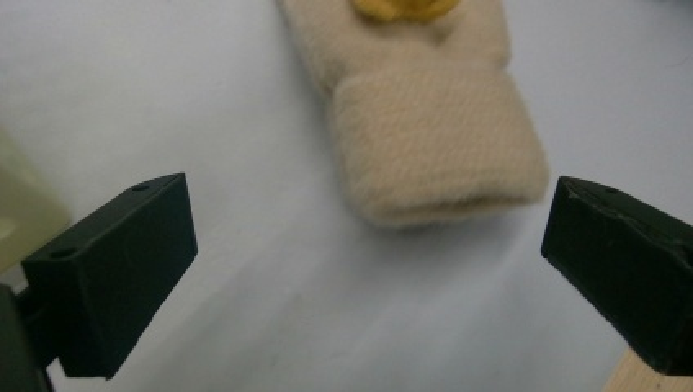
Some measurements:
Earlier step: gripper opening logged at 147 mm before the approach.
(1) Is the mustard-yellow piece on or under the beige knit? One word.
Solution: On
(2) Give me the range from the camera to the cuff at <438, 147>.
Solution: Roughly 117 millimetres from the viewpoint.
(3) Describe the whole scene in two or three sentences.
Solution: A beige knitted item with a folded cuff and a mustard-yellow piece on it lies on a white surface. Two dark gripper jaws come in from the left and right, open. A pale yellow-green object is partly visible at the left edge, and a bit of light wood shows at the bottom right.
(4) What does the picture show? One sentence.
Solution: A wrist-camera view of open black gripper jaws near a beige knitted item on a white surface.
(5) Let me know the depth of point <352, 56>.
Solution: 139 millimetres from the camera.
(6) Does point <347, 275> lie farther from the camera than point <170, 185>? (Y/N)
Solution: Y
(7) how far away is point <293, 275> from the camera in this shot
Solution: Close to 132 millimetres.
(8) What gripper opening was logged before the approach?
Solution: 147 mm
